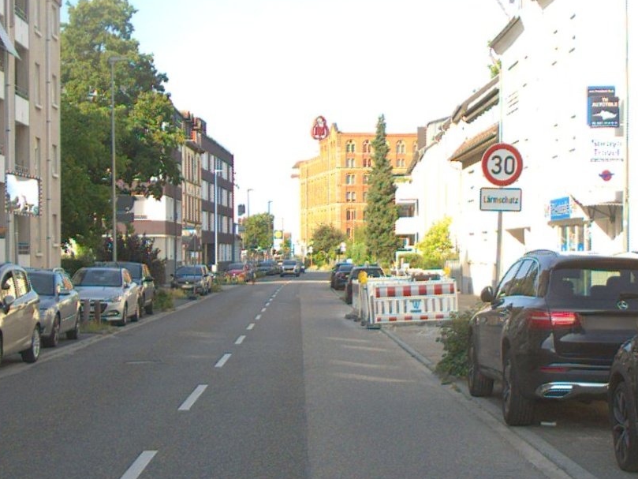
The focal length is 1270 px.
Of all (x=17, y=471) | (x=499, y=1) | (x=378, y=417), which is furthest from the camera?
(x=499, y=1)

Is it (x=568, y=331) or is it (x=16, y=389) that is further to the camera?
(x=16, y=389)

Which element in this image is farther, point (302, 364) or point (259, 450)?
point (302, 364)

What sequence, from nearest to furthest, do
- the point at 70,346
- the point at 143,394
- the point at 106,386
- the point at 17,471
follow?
1. the point at 17,471
2. the point at 143,394
3. the point at 106,386
4. the point at 70,346

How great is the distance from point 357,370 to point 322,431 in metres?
6.83

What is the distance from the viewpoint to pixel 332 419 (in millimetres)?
12466

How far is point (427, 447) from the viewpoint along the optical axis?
10742 millimetres

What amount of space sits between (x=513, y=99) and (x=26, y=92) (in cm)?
1828

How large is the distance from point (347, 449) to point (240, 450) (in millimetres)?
888

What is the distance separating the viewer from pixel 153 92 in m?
76.5

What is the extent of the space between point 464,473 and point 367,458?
3.14 ft

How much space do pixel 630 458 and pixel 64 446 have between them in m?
4.69

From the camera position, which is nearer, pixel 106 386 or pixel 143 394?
pixel 143 394

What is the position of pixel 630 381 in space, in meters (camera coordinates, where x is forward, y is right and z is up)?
(9.67, 2.37, -1.03)

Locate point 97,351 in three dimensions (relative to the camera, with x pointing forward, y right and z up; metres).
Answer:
(22.78, -3.97, -1.92)

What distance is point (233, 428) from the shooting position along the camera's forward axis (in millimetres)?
11822

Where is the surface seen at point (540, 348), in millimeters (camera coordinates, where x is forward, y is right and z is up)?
(11782, 2055, -963)

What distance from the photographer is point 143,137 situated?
76.0m

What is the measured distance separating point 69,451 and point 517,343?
419 cm

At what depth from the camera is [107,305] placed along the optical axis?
1287 inches

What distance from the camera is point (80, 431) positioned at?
38.5ft

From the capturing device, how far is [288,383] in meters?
16.2

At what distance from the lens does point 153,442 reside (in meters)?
11.0
